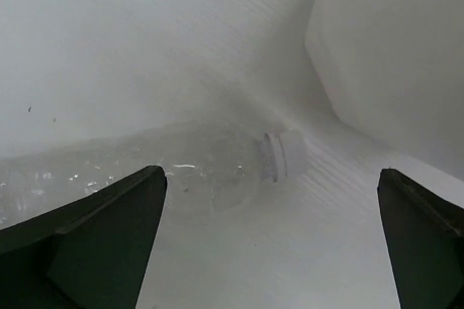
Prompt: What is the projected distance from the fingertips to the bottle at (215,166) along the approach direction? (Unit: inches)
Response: 3.1 inches

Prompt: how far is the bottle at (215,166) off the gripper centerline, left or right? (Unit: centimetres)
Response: 4.3 centimetres left

